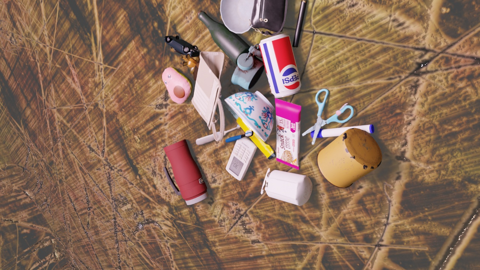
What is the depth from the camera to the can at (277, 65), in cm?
78.1
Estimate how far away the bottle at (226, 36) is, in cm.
86.3
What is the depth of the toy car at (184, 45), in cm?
96.5
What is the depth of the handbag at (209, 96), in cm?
86.3
